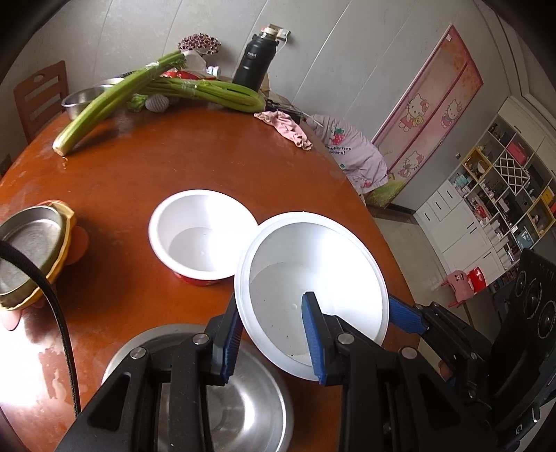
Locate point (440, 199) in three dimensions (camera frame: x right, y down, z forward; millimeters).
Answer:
(2232, -596, 2224)

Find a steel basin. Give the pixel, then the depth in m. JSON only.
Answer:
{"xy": [250, 410], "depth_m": 0.146}

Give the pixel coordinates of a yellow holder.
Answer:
(70, 227)

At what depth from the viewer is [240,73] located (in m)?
0.530

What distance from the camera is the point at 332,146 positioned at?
1164 mm

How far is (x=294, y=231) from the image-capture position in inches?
5.61

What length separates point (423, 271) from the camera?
6.439ft

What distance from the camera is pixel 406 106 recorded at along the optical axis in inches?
45.16

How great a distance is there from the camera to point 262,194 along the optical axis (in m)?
0.341

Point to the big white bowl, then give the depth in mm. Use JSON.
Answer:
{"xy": [313, 277], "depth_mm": 170}

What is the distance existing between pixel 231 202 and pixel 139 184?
0.513 ft

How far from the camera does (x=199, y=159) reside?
33.6 cm

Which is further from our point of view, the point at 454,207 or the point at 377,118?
the point at 454,207

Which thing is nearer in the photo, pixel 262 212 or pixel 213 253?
pixel 213 253

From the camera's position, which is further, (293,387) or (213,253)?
(213,253)

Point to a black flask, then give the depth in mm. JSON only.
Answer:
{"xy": [255, 63], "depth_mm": 497}

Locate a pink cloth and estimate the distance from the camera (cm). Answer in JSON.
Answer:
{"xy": [286, 126], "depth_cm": 52.8}

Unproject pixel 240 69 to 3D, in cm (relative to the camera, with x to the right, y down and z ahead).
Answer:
(-11.5, -56.7, 52.0)

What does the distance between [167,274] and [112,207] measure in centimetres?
12.8

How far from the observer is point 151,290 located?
18.4 centimetres

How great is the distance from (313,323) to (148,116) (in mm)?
540

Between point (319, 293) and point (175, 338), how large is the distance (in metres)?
0.116
